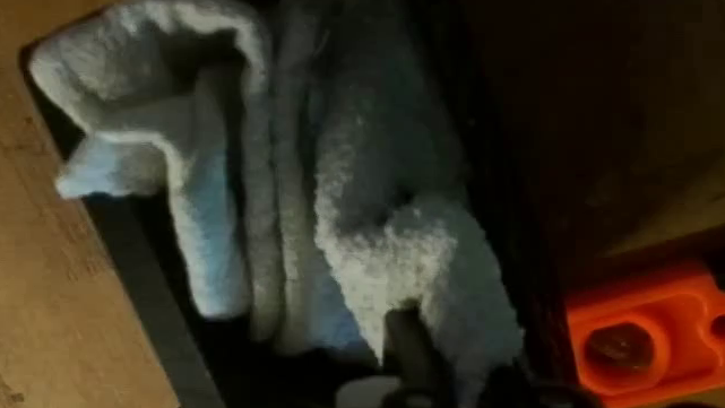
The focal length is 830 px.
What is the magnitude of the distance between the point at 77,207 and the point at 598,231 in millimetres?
194

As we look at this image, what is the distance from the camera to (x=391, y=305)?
0.535ft

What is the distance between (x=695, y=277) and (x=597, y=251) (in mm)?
32

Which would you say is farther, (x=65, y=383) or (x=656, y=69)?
(x=65, y=383)

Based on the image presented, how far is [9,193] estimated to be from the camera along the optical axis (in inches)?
12.68

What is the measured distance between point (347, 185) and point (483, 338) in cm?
3.9

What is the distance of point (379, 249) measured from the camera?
0.16 m

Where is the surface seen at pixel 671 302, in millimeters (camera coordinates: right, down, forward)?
(98, 32, 275)

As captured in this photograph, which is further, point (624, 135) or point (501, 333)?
point (624, 135)

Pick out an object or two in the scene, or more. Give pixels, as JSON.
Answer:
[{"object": "black box", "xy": [157, 315]}, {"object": "white towel", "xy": [393, 113]}]

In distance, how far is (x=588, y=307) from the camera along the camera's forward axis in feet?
0.92

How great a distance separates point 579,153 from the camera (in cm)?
28.5

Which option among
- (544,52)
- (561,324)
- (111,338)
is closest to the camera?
(561,324)

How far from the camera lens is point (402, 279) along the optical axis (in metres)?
0.16

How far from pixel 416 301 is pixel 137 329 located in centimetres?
19.9

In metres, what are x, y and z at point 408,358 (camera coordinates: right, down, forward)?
(0.008, 0.027, 0.147)

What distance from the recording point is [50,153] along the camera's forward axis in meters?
0.32

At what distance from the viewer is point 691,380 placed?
0.28 meters
